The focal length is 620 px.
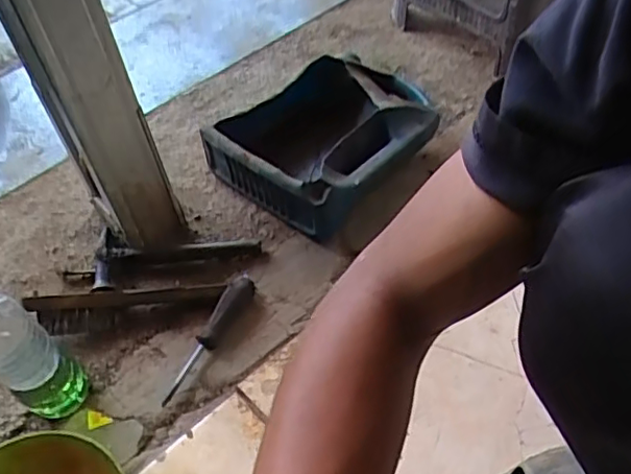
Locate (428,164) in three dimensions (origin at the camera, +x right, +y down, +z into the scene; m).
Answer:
(0.151, -0.097, 0.827)

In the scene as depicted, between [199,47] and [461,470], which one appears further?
[199,47]

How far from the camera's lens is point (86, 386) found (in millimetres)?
705

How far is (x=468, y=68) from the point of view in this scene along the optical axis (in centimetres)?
88.6

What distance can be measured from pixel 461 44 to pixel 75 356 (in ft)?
2.207

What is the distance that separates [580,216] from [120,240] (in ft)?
2.136

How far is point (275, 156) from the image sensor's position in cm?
80.8

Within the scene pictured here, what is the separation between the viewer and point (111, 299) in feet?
2.412

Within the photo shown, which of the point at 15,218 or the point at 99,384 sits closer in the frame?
the point at 99,384

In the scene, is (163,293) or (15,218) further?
(15,218)

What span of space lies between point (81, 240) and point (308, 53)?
0.427 metres

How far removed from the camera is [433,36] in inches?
35.77

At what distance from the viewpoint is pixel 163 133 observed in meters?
0.937

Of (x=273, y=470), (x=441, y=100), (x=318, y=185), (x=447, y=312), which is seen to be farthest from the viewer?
(x=441, y=100)

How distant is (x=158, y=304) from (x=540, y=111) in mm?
573

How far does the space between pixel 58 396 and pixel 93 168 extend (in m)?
0.272

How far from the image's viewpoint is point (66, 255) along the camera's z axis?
0.833 metres

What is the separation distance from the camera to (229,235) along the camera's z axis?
0.809 m

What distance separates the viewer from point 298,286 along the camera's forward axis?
2.449 feet

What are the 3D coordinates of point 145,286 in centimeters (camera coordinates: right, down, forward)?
(-20.8, 6.1, 75.7)

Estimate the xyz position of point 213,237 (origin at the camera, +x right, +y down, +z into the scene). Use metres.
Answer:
(-0.134, 0.001, 0.811)

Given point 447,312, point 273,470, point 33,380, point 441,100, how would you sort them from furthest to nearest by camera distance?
point 441,100, point 33,380, point 447,312, point 273,470

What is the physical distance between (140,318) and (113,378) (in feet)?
0.251
